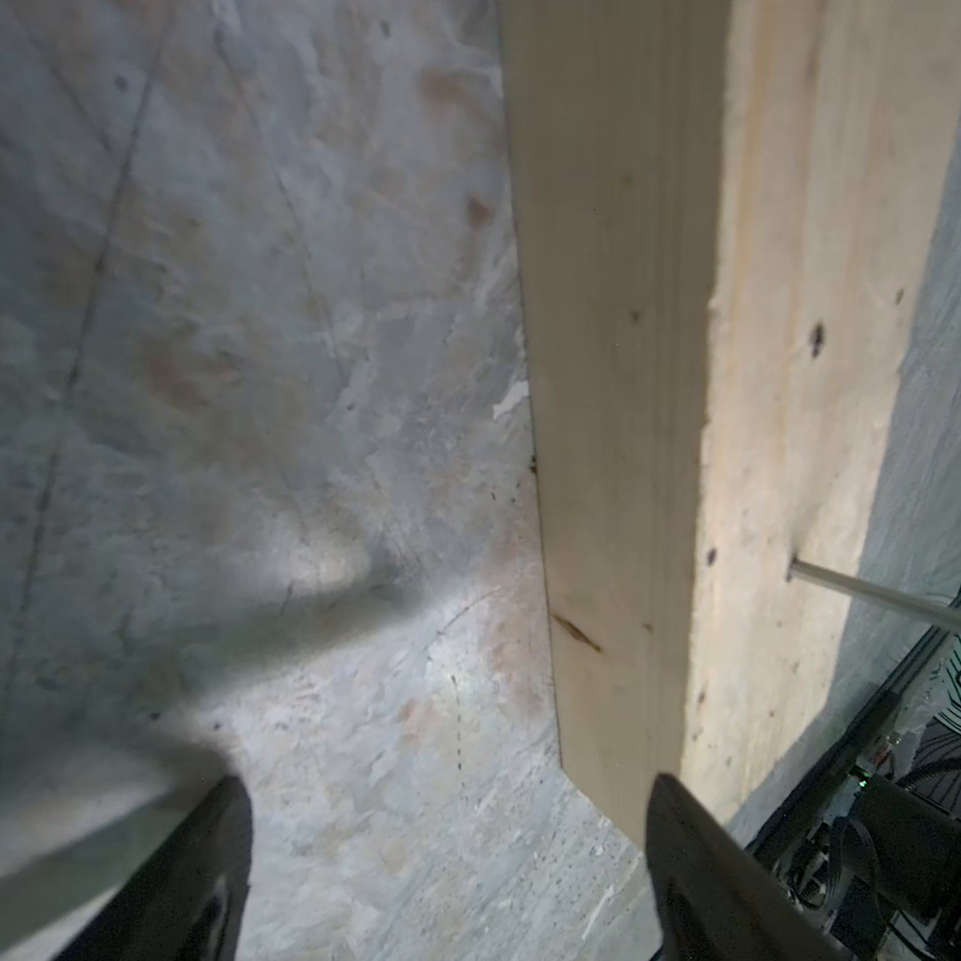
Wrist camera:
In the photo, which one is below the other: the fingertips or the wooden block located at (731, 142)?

The fingertips

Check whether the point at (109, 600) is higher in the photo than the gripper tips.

Yes

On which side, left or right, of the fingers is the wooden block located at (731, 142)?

Right

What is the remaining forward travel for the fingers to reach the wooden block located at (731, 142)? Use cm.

1.4 cm

